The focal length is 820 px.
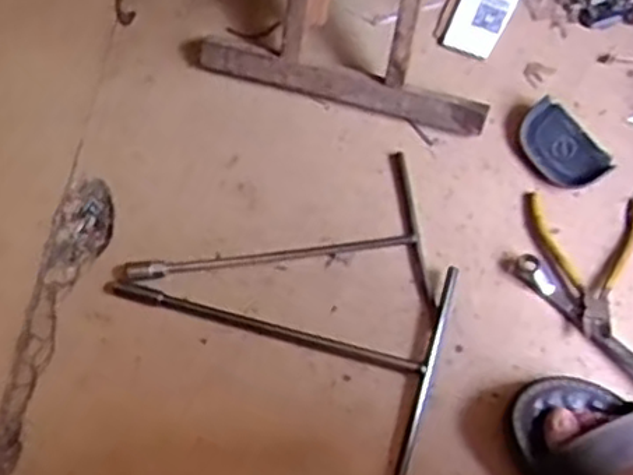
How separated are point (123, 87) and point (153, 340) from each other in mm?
278

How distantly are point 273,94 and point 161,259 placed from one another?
0.204 metres

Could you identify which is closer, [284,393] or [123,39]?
[284,393]

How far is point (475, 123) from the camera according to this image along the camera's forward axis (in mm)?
828

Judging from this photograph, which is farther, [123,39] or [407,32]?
[123,39]

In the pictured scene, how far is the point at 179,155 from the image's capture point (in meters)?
0.836

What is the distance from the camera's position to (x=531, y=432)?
683 millimetres

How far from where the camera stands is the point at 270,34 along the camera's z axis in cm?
87.7

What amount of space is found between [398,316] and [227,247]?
0.178 metres

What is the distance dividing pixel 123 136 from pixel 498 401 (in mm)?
455

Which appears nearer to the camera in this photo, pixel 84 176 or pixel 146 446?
pixel 146 446

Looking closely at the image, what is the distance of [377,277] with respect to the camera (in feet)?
2.574

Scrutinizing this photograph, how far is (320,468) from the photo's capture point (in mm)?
724

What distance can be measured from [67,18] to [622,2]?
614mm

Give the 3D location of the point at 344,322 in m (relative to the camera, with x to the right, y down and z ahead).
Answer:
(0.026, 0.079, 0.766)

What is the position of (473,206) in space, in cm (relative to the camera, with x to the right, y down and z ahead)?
(15.5, -3.1, 81.2)

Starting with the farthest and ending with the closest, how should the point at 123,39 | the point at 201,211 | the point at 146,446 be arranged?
the point at 123,39 → the point at 201,211 → the point at 146,446

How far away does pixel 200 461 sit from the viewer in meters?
0.728

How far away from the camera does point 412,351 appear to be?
748 mm

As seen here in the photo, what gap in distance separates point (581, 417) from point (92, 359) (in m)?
0.442

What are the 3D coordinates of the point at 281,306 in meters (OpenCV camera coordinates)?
(-0.033, 0.065, 0.773)

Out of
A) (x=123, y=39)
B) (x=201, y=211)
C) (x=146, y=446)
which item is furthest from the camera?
(x=123, y=39)

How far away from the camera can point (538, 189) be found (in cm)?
81.8
